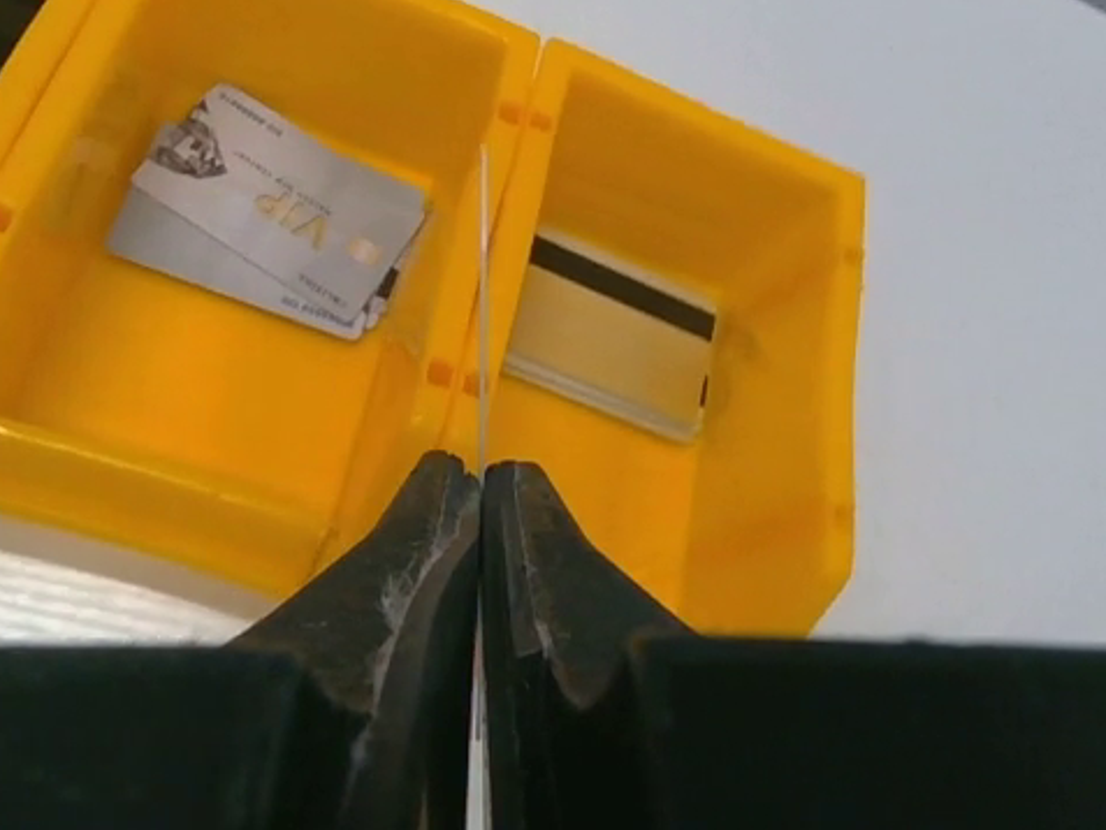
What would the pale credit card near 295,205 measure tip to tip?
A. 5.8cm B. 8.5cm

B. 8.5cm

